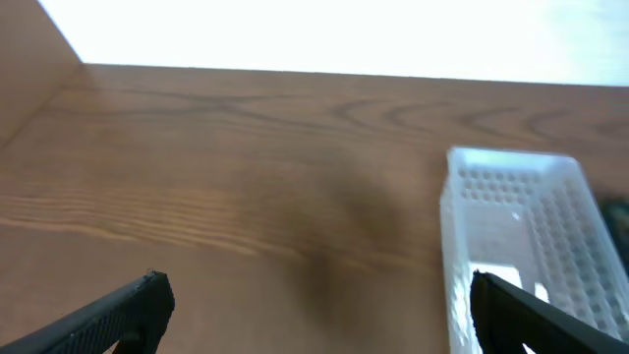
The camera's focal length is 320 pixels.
Query: What is the true 3D distance from the spot at pixel 136,108 to the spot at pixel 269,27? (in mm) Digits only.
Result: 265
Query: Is the spot at pixel 269,27 farther from the camera than the spot at pixel 353,247?
Result: yes
Query: Does the camera see the spot at pixel 136,108 from a shorter distance than the spot at pixel 67,194?
Result: no
Query: Let me know the depth of the spot at pixel 536,87. (in mm) Digits only.
Result: 528
